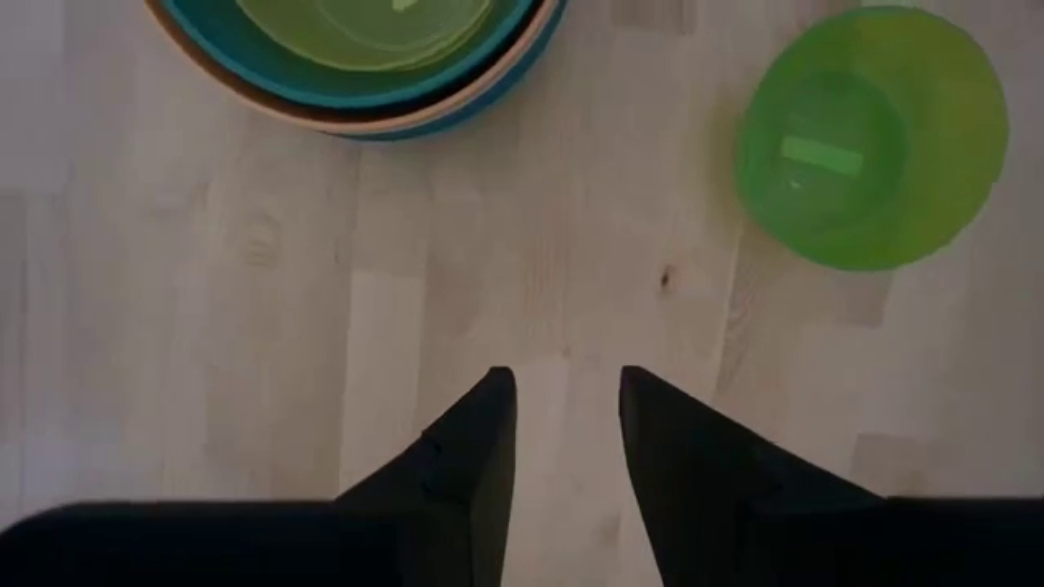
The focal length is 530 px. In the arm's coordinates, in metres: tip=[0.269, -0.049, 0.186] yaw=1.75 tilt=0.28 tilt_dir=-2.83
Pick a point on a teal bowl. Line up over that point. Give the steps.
Teal bowl: pixel (305, 82)
Where the gripper would land: (557, 306)
Offset right in the image ≈ -0.098 m
Offset up in the image ≈ 0.095 m
Image right, in the arm's axes = (cos(yaw), sin(yaw)) = (cos(1.75), sin(1.75)) = (-0.178, 0.984)
Image up, in the arm's axes = (-sin(yaw), cos(yaw)) = (-0.984, -0.178)
Move = offset right * image right + offset up * image up = -0.098 * (-0.178, 0.984) + 0.095 * (-0.984, -0.178) = (-0.076, -0.113) m
Target = tip + move = (0.269, -0.049) + (-0.076, -0.113) = (0.193, -0.162) m
Distance to move = sqrt((-0.076)^2 + (-0.113)^2) = 0.136 m
Lined up to begin with (within 0.02 m)? 0.136 >= 0.02, so no
